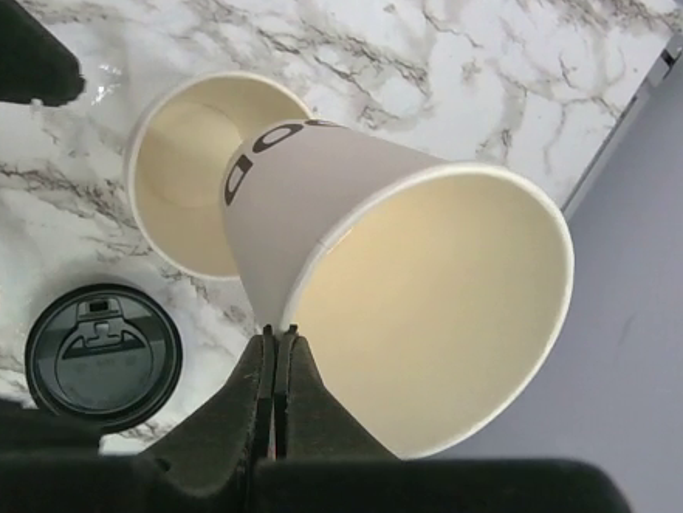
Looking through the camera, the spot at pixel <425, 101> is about 44.3cm away.
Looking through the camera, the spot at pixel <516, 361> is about 18.8cm away.
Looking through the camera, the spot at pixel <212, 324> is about 41.9cm away.
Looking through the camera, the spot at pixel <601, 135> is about 51.8cm away.
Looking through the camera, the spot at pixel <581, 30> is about 48.3cm away.
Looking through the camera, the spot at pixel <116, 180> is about 36.9cm away.
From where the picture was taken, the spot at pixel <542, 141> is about 49.5cm away.
